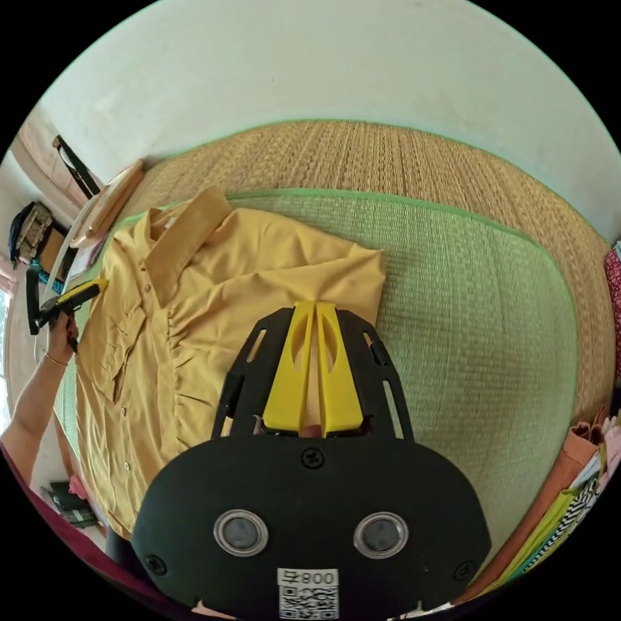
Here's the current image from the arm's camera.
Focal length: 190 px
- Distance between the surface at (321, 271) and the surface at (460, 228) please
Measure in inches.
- 8.0 in
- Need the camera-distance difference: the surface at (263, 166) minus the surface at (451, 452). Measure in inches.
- 6.5 in
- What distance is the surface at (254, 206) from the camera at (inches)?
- 10.3 in
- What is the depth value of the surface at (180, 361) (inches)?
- 7.7 in
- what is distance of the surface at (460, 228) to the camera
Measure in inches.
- 7.7 in
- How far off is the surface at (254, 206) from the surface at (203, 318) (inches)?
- 7.1 in
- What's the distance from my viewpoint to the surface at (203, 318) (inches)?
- 8.0 in
